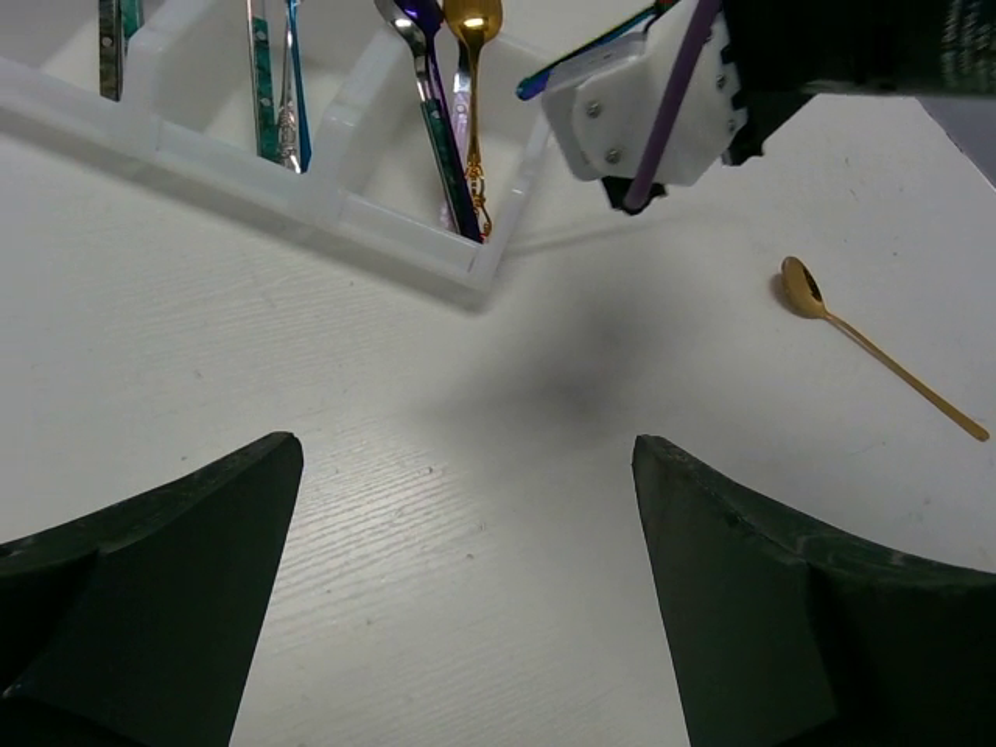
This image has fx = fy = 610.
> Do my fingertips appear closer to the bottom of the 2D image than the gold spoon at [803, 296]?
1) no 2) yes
2
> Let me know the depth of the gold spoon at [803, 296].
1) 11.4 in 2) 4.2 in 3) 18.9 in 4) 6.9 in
3
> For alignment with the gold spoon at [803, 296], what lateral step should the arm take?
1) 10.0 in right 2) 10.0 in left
1
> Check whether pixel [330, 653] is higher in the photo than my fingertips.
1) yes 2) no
2
